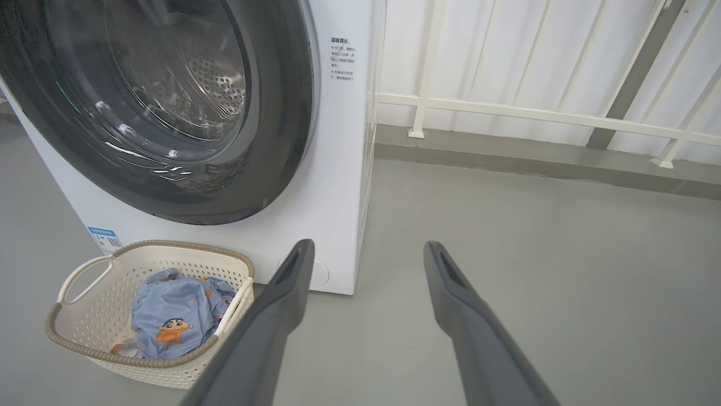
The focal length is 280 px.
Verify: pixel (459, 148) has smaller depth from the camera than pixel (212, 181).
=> No.
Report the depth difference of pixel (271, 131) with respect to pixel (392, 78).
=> Approximately -771 millimeters.
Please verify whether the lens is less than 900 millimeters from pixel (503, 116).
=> No.
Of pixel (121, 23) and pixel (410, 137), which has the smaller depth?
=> Should be pixel (121, 23).
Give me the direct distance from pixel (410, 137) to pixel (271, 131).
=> The distance is about 919 millimeters.
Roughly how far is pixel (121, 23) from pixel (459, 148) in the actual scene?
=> About 1093 millimeters.
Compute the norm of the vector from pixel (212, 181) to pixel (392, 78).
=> Approximately 927 millimeters.
